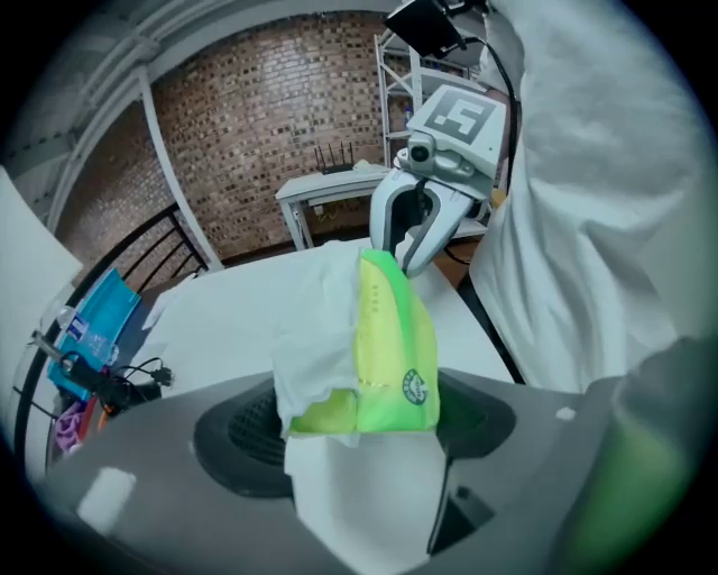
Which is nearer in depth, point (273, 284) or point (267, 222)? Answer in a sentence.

Of point (273, 284) and point (267, 222), the one in front from the camera's view is point (273, 284).

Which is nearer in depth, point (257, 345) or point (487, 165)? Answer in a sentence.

Of point (257, 345) and point (487, 165), the one in front from the camera's view is point (487, 165).

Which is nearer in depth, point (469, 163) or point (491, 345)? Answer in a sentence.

Of point (469, 163) and point (491, 345), the one in front from the camera's view is point (469, 163).

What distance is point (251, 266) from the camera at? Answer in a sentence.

From where the picture was taken, point (251, 266) is about 34.0 centimeters away.

